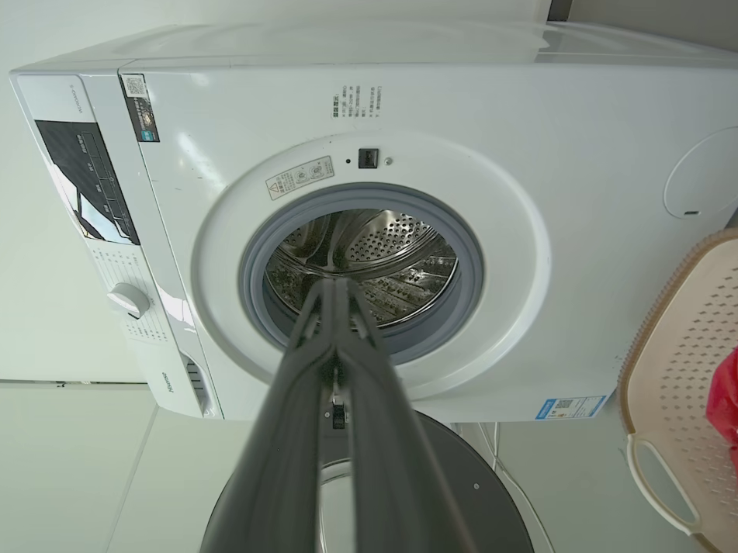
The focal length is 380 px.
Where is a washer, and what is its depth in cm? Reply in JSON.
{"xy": [472, 164], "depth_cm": 42.1}
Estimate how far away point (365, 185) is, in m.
0.450
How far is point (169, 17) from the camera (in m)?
0.835
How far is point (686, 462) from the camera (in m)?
0.428
